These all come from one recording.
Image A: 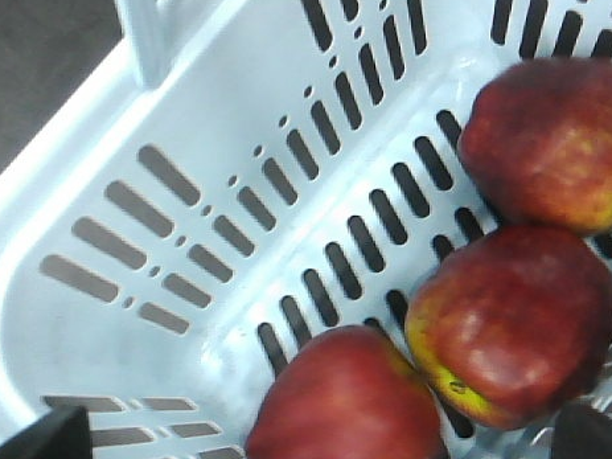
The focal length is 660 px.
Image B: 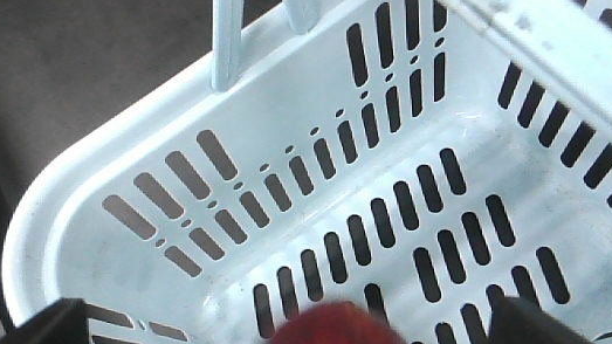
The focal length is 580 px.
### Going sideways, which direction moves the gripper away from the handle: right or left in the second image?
left

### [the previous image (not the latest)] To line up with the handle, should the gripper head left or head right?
left

